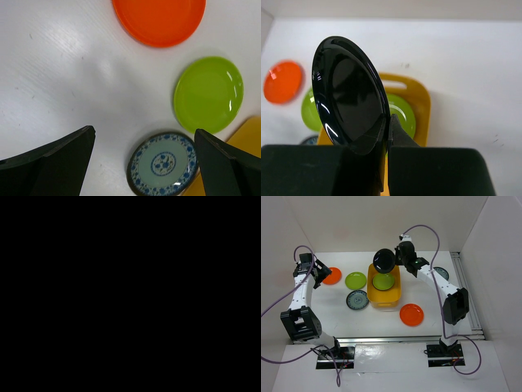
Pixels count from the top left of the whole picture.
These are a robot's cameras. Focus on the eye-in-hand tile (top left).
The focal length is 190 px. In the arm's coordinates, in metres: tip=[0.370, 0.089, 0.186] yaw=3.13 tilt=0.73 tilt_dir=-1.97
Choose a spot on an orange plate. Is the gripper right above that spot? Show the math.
Orange plate: pixel (159, 16)
Where the gripper would land: (114, 98)
Gap right in the image ≈ 0.072 m
Gap up in the image ≈ 0.130 m
Image right, in the arm's axes = (cos(yaw), sin(yaw)) = (cos(3.13), sin(3.13)) = (-1.000, 0.012)
Image up, in the arm's axes = (-sin(yaw), cos(yaw)) = (-0.012, -1.000)
Move = gap right × image right + gap up × image up = 0.072 × (-1.000, 0.012) + 0.130 × (-0.012, -1.000) = (-0.074, -0.129) m
New position = tip + move = (0.370, 0.089) + (-0.074, -0.129) = (0.296, -0.040) m
Distance to move = √((-0.074)² + (-0.129)²) = 0.149 m
Lined up (within 0.02 m)? 0.149 ≥ 0.02, so no
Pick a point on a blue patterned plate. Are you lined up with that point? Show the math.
Blue patterned plate: pixel (162, 165)
Where the gripper would land: (114, 98)
Gap right in the image ≈ 0.090 m
Gap up in the image ≈ -0.137 m
Image right, in the arm's axes = (cos(yaw), sin(yaw)) = (cos(3.13), sin(3.13)) = (-1.000, 0.012)
Image up, in the arm's axes = (-sin(yaw), cos(yaw)) = (-0.012, -1.000)
Move = gap right × image right + gap up × image up = 0.090 × (-1.000, 0.012) + (-0.137) × (-0.012, -1.000) = (-0.088, 0.138) m
New position = tip + move = (0.370, 0.089) + (-0.088, 0.138) = (0.282, 0.227) m
Distance to move = √((-0.088)² + 0.138²) = 0.164 m
Lined up (within 0.02 m)? 0.164 ≥ 0.02, so no
